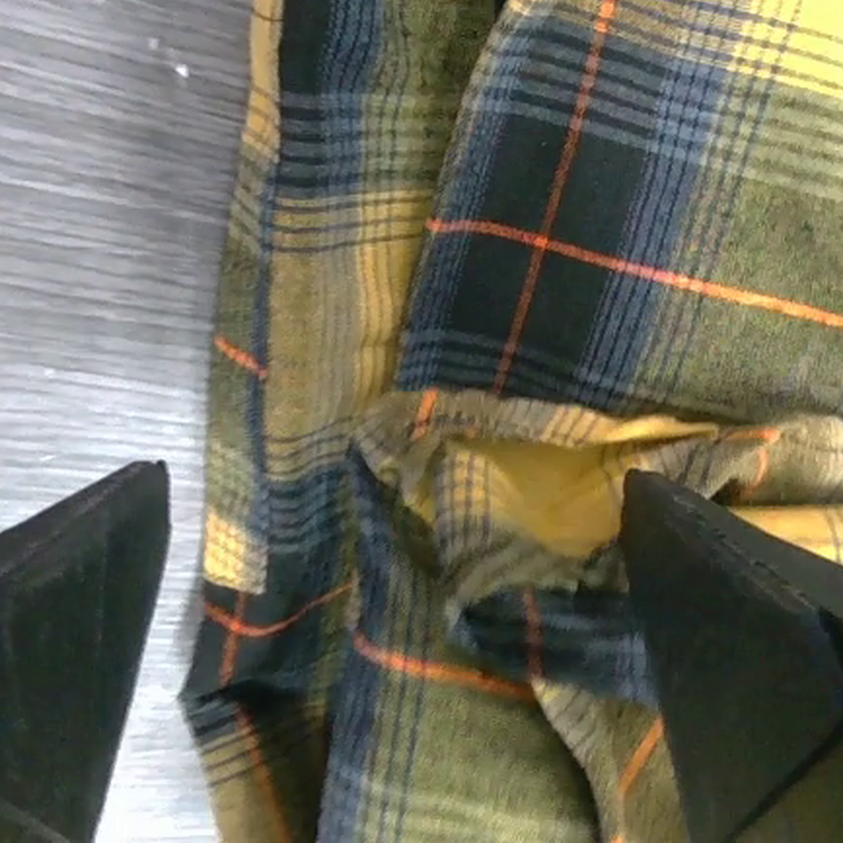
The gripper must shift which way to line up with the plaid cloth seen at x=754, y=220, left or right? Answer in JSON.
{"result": "right"}

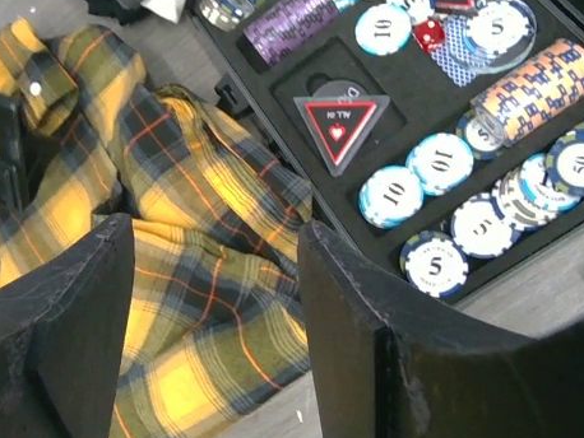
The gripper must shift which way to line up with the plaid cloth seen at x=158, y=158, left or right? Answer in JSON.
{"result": "left"}

